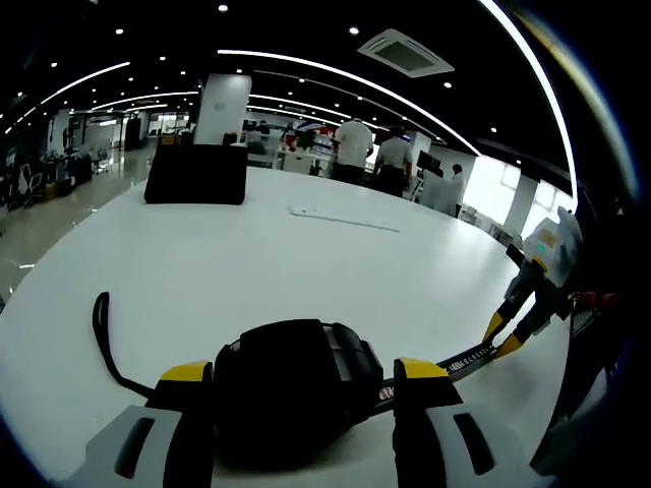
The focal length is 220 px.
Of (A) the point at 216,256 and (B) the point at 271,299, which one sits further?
(A) the point at 216,256

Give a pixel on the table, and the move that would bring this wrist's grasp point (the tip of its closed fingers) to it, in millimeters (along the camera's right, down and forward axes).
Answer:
(336, 264), offset (30, -49, 196)

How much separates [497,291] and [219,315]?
1.924ft

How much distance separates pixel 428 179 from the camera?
140.3cm

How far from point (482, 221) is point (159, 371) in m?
6.07

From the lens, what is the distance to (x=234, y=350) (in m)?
0.08

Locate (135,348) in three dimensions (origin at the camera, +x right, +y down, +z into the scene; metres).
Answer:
(-0.145, 0.074, 0.121)

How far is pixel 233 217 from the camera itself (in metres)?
0.38

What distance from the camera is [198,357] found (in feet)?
0.46

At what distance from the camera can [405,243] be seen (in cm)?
47.2

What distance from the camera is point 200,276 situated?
0.22 metres

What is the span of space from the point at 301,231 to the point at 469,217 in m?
5.83

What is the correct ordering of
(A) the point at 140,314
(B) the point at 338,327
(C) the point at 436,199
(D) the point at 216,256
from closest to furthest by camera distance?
(B) the point at 338,327, (A) the point at 140,314, (D) the point at 216,256, (C) the point at 436,199

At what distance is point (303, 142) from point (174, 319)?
12.871 ft

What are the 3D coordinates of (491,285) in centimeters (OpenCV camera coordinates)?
(45.5, 6.9, 40.8)

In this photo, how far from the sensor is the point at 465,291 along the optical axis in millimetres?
339

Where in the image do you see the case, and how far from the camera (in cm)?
[290, 381], 6.6 cm

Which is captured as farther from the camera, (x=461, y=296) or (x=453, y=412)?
(x=461, y=296)

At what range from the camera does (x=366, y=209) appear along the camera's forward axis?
0.66 metres
